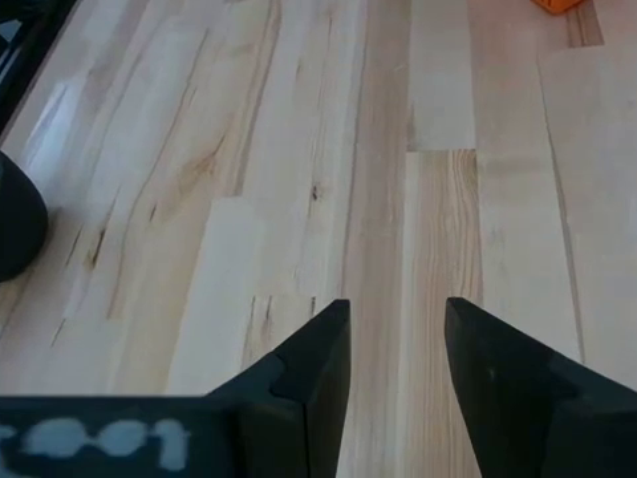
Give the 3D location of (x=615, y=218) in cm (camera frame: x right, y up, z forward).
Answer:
(16.0, 1.1, 21.6)

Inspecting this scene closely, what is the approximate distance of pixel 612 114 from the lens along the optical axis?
0.244 metres

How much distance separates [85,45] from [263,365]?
47.5cm

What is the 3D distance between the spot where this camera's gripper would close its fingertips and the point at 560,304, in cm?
14.1

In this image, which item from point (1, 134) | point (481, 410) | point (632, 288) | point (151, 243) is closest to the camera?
point (481, 410)

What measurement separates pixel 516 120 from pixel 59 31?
45.9cm

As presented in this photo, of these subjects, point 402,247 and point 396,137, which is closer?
point 402,247

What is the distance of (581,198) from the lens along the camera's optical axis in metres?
0.226

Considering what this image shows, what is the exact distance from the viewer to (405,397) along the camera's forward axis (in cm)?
20.8

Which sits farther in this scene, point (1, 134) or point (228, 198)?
point (1, 134)

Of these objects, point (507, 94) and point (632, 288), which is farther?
point (507, 94)

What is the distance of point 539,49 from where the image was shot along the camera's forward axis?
28.2cm

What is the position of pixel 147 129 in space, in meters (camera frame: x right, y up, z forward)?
(-0.134, 0.087, 0.356)

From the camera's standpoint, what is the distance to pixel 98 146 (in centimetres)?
36.3

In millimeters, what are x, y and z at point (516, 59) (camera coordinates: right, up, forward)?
(137, 124, 284)

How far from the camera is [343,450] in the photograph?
20.5cm

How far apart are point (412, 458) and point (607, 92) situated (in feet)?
0.804

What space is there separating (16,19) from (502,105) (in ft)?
1.547

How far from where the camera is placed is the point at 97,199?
13.15 inches

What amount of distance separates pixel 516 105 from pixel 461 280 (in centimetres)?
12.7

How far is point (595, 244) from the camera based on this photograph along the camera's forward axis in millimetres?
213

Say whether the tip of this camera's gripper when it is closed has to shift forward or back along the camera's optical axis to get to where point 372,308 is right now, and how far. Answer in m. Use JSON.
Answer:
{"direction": "forward", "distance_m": 0.126}

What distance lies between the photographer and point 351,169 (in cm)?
28.1

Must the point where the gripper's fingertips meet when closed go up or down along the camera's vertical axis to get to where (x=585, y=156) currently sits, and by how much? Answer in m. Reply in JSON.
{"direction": "up", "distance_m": 0.069}

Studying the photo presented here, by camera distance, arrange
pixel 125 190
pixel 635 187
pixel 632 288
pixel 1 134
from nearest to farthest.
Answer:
pixel 632 288
pixel 635 187
pixel 125 190
pixel 1 134

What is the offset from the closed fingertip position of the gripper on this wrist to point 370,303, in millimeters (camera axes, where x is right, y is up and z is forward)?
(8, -15, 127)

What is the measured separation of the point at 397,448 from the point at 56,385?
20.5 cm
